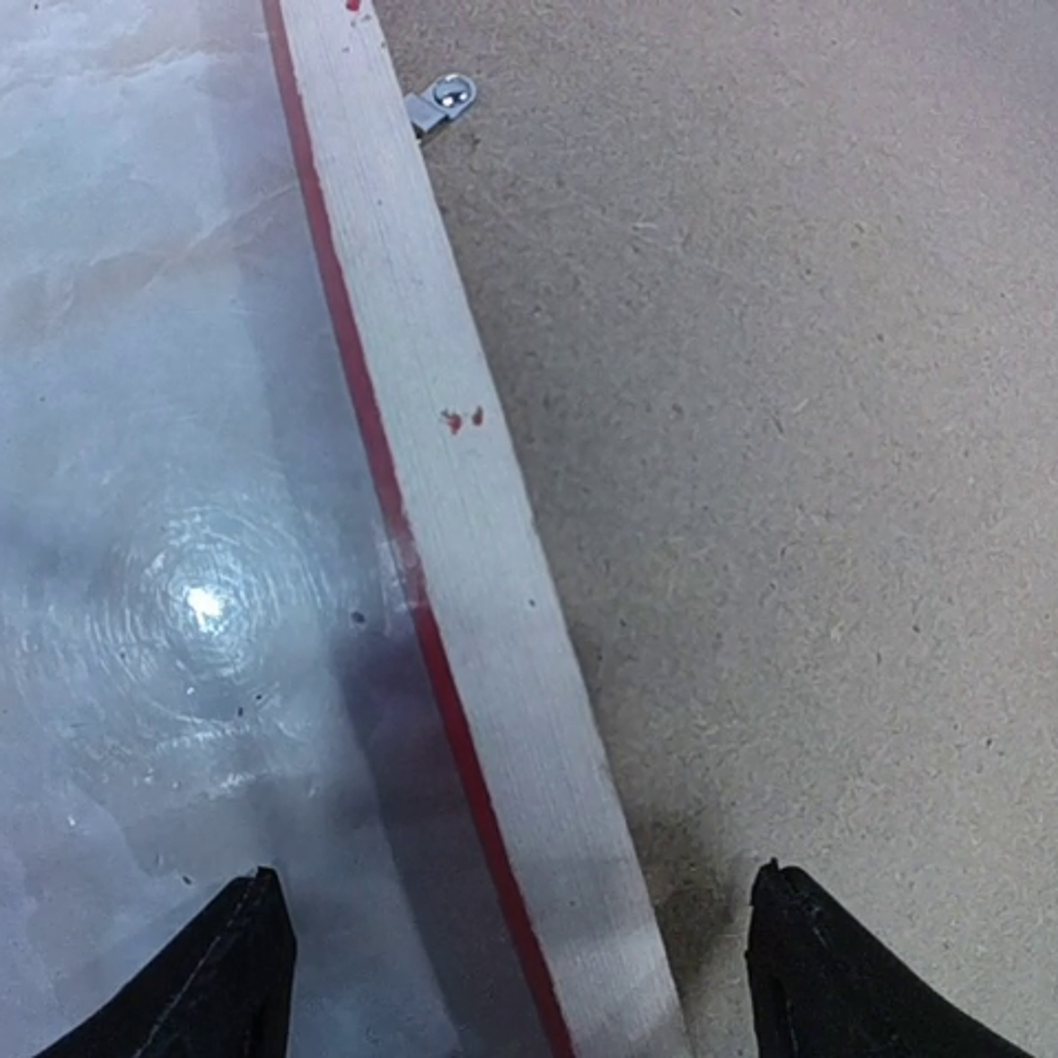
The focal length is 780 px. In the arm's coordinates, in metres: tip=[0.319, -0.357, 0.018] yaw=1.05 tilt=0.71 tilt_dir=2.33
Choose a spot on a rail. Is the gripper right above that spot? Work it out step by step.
Rail: at (461, 508)
Going straight down, the gripper lands at: (516, 916)
Offset right in the image ≈ -0.008 m
Offset up in the image ≈ 0.052 m
Image right, in the arm's axes = (cos(yaw), sin(yaw)) = (cos(1.05), sin(1.05)) = (0.498, 0.867)
Image up, in the arm's axes = (-sin(yaw), cos(yaw)) = (-0.867, 0.498)
Move = offset right · image right + offset up · image up = -0.008 · (0.498, 0.867) + 0.052 · (-0.867, 0.498) = (-0.049, 0.019) m
Goal = tip + move = (0.319, -0.357) + (-0.049, 0.019) = (0.270, -0.338) m
Length of the move = √((-0.049)² + 0.019²) = 0.053 m
Lined up (within 0.02 m)? 0.053 ≥ 0.02, so no
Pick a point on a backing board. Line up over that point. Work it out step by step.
Backing board: at (836, 441)
Going straight down, the gripper lands at: (516, 916)
Offset right in the image ≈ 0.056 m
Offset up in the image ≈ 0.069 m
Image right, in the arm's axes = (cos(yaw), sin(yaw)) = (cos(1.05), sin(1.05)) = (0.498, 0.867)
Image up, in the arm's axes = (-sin(yaw), cos(yaw)) = (-0.867, 0.498)
Move = offset right · image right + offset up · image up = 0.056 · (0.498, 0.867) + 0.069 · (-0.867, 0.498) = (-0.032, 0.083) m
Goal = tip + move = (0.319, -0.357) + (-0.032, 0.083) = (0.287, -0.274) m
Length of the move = √((-0.032)² + 0.083²) = 0.089 m
Lined up before the move (within 0.02 m)? 0.089 ≥ 0.02, so no
